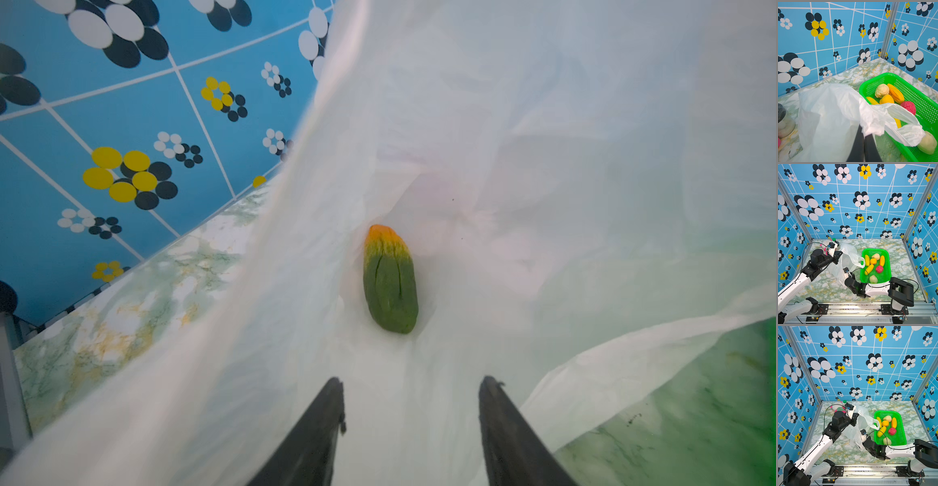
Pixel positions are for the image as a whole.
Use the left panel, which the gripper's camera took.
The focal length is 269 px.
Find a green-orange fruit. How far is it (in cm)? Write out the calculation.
Pixel: (390, 279)
Opposite edges: (383, 225), (395, 332)
Size in pixels = sqrt((395 - 383)**2 + (332 - 225)**2) = 108 px
Physical size ~ 11.1 cm
Depth = focal length * physical size / size in pixels = 269 * 11.1 / 108 = 27.6 cm
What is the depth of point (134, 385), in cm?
26.0
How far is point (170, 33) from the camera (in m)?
0.383
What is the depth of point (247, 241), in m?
0.384
